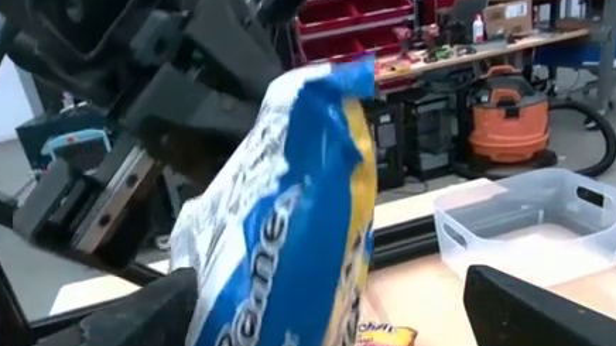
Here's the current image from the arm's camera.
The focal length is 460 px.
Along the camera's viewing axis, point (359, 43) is 411 centimeters out.
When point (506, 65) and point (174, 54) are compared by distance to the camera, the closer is point (174, 54).
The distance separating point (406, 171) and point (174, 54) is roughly 281 centimeters.
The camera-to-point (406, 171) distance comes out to 292 centimeters.
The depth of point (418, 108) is 285 centimeters.
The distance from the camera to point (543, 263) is 51 centimeters.
